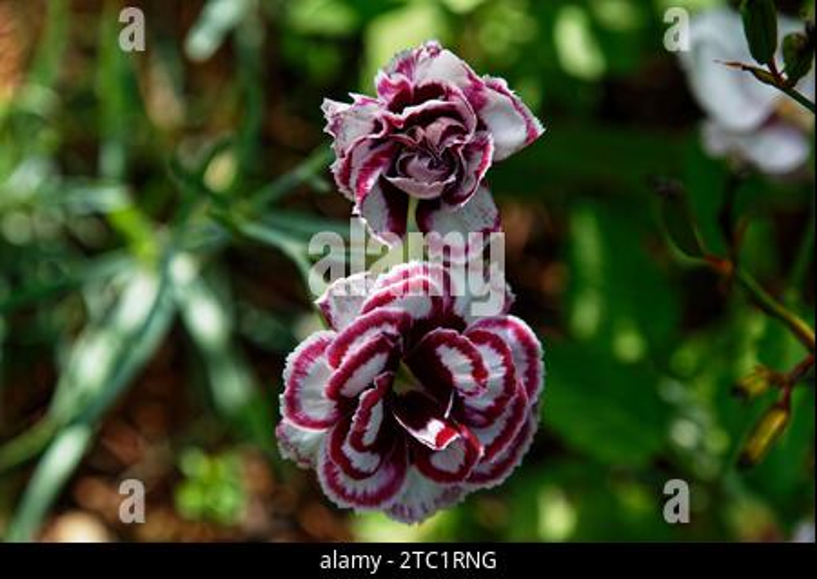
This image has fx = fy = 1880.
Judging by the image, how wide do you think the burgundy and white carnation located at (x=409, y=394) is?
0.046 m
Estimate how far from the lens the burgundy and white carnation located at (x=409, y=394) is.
0.321 m
